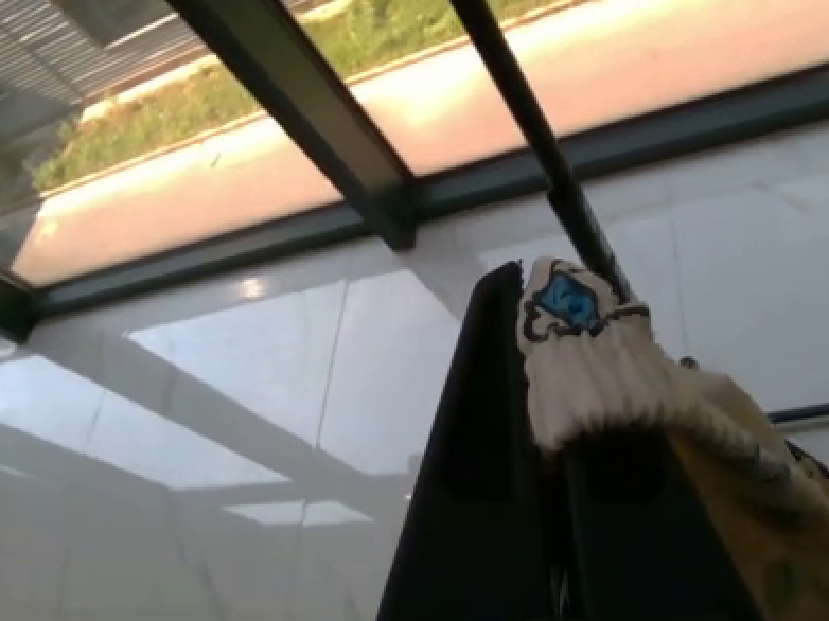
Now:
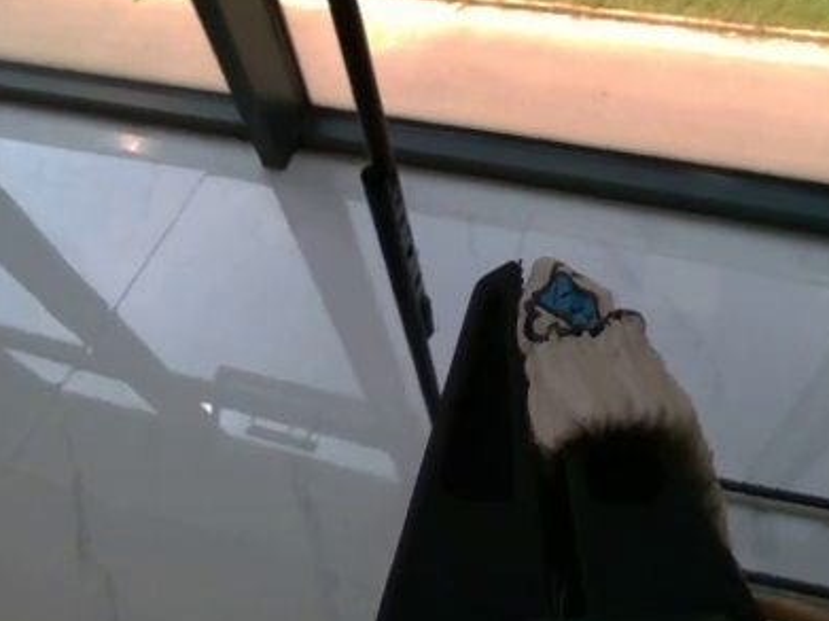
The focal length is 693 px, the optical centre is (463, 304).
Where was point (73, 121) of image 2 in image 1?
[216, 284]
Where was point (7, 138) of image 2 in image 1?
[171, 322]
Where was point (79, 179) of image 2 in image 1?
[241, 332]
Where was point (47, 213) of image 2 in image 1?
[227, 373]
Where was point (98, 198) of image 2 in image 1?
[263, 342]
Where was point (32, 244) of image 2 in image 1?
[226, 406]
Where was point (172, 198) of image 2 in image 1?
[326, 315]
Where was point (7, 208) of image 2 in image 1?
[193, 383]
